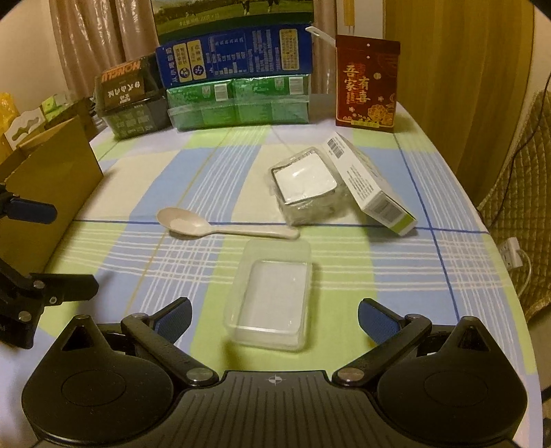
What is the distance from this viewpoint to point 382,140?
0.378 meters

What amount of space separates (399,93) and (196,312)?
0.659m

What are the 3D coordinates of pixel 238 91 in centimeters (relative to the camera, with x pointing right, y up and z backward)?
(-6.3, 25.4, -39.2)

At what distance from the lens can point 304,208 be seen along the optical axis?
0.252 meters

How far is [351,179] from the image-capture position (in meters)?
0.229

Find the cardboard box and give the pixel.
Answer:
[44,179]

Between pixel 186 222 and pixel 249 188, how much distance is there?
0.294 ft

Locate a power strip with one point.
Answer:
(511, 252)

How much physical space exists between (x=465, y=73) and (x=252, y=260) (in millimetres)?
714

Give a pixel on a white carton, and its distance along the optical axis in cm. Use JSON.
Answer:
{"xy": [370, 184], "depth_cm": 20.6}

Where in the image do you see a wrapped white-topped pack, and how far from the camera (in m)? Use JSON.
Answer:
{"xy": [304, 184], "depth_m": 0.258}

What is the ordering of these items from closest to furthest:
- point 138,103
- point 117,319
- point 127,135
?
point 117,319, point 138,103, point 127,135

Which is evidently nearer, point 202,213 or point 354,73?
point 202,213

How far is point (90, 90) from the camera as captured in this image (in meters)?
1.264

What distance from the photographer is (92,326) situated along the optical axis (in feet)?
0.223

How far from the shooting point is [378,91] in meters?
0.340

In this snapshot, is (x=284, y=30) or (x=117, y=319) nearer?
(x=117, y=319)

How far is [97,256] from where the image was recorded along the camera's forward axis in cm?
26.0

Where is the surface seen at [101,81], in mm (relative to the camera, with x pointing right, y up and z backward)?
(-362, 328, -371)

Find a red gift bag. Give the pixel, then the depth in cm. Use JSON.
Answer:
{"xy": [367, 86], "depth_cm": 33.9}

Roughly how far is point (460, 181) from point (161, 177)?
0.858m

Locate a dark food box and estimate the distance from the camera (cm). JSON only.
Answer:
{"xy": [128, 99], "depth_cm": 40.8}

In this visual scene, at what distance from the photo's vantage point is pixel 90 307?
0.693ft
